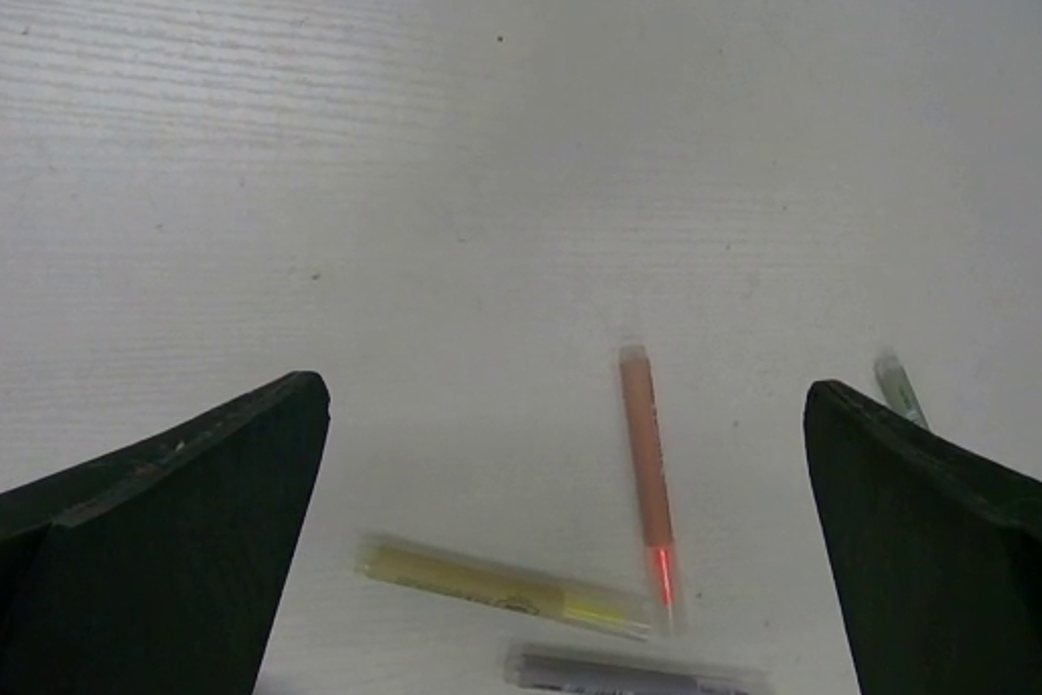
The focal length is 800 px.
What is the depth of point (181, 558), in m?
0.098
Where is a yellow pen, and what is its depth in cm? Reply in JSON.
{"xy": [392, 562], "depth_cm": 29.2}
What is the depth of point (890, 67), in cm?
34.8
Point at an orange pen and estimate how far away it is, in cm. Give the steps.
Location: (635, 371)
Opposite edges: (632, 346), (670, 631)
Size in pixels = √((670 - 632)² + (631 - 346)²) = 288 px
True size ≈ 12.1 cm
Distance from the camera = focal length × true size / size in pixels = 800 × 12.1 / 288 = 33.6 cm
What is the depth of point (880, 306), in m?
0.351
